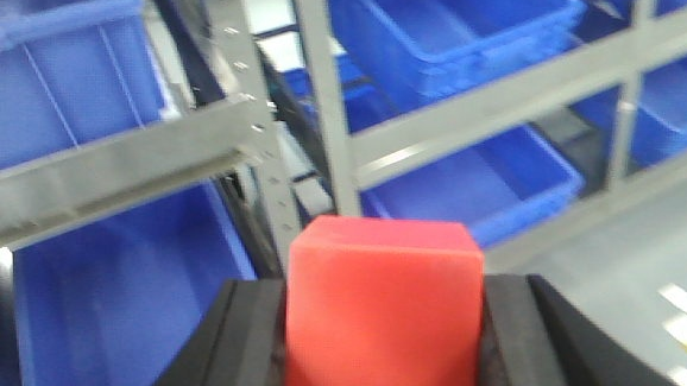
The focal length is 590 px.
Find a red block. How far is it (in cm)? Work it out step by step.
Position in the image: (386, 291)
Edges: (287, 322), (479, 333)
Apparent size = √((479 − 287)² + (333 − 322)²) = 192 px
Real size ≈ 3.4 cm
Depth = focal length × real size ÷ apparent size = 590 × 3.4 ÷ 192 = 10.4 cm
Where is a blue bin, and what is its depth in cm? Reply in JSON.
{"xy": [114, 291], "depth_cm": 121.0}
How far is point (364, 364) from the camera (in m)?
0.107
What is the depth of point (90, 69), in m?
0.605
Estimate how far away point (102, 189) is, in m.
0.673
